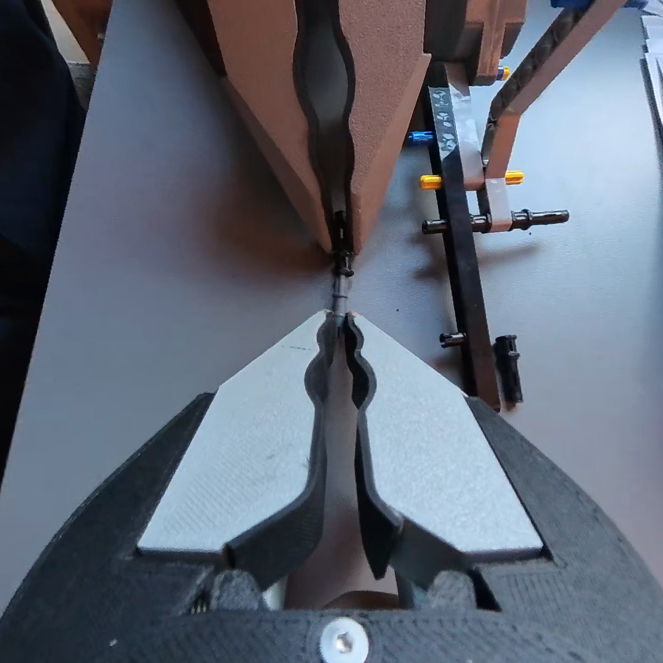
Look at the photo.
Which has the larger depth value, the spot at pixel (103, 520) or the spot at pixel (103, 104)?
spot at pixel (103, 104)
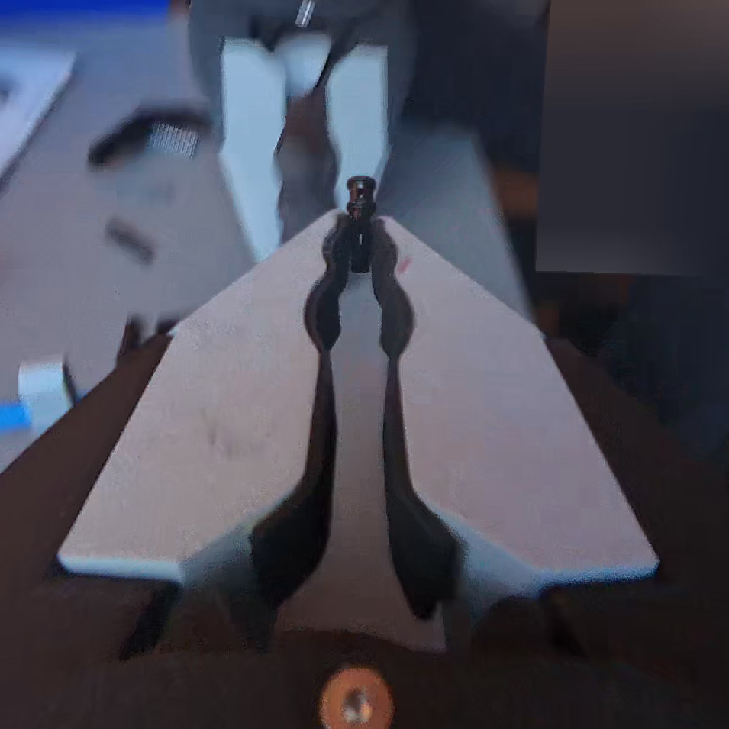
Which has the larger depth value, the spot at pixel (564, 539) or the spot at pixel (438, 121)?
spot at pixel (438, 121)
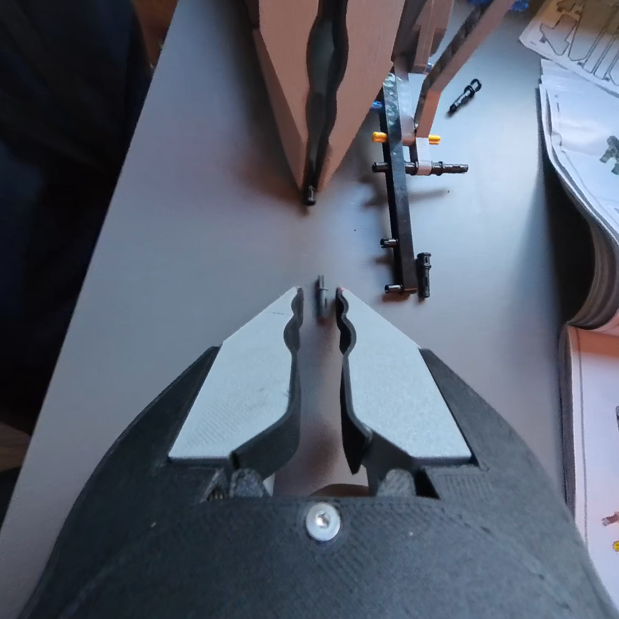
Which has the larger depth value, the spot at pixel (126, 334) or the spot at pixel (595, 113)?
spot at pixel (595, 113)
